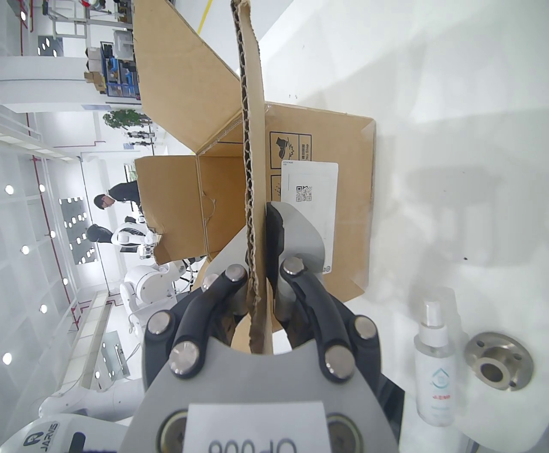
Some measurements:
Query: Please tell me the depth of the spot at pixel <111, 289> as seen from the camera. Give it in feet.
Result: 22.0 ft, roughly.
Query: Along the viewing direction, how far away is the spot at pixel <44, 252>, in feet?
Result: Maybe 19.1 ft.
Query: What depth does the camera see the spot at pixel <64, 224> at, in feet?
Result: It's about 20.1 ft away.
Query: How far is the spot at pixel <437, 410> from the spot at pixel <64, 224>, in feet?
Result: roughly 28.4 ft
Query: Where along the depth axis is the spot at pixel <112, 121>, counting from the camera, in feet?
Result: 17.4 ft.
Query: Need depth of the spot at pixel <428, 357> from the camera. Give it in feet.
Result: Somewhere near 0.7 ft.
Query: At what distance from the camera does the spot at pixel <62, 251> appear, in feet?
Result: It's about 20.3 ft away.
